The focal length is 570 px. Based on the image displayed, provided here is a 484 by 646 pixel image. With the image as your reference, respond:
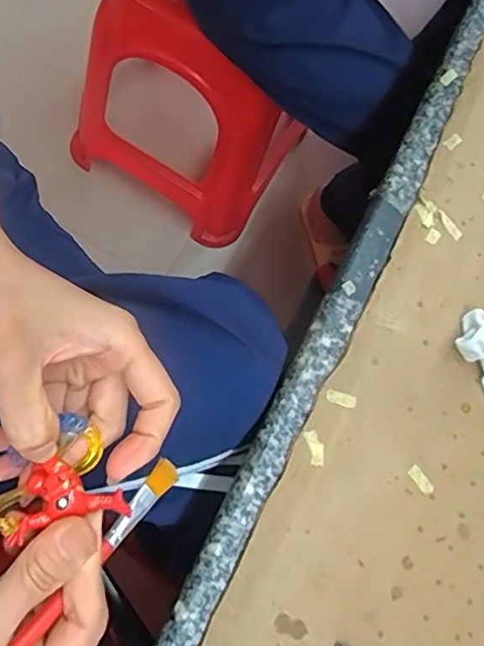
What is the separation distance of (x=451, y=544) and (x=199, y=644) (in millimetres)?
160

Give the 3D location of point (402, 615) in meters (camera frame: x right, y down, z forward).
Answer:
(0.088, 0.163, 0.364)

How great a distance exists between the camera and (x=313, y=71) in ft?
2.080

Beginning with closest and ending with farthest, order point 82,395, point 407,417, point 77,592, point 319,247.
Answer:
1. point 77,592
2. point 82,395
3. point 407,417
4. point 319,247

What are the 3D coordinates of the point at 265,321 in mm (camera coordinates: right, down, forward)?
(16, -3, 423)

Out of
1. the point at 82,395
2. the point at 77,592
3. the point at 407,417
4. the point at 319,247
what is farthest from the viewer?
the point at 319,247

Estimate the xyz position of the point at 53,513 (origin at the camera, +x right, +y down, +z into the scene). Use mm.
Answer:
(-80, 79, 243)

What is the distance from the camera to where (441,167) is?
44.4 centimetres

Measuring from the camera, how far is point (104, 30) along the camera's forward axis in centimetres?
81.1

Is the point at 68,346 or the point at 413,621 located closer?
the point at 68,346

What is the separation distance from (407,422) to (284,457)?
83mm

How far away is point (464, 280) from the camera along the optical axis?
0.422 m

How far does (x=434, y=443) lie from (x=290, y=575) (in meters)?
0.121

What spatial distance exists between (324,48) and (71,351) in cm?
52.0

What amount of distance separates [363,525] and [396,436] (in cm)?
5.7

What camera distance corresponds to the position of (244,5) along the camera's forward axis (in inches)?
24.41

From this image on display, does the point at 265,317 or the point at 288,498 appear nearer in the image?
the point at 288,498

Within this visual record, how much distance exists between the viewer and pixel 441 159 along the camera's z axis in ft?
1.461

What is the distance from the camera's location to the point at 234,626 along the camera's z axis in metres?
0.340

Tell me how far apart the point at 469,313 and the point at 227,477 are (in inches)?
7.99

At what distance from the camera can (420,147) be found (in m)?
0.448

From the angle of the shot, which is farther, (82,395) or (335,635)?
(335,635)

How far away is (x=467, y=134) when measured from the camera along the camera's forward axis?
1.491 feet
